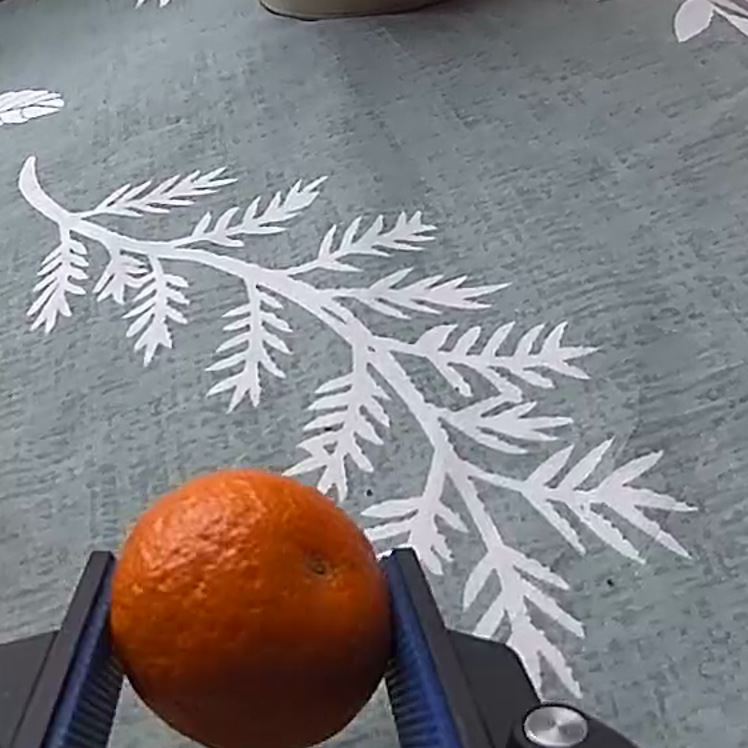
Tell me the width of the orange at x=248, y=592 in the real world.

3.5 cm

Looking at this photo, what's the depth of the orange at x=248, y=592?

9.5 cm

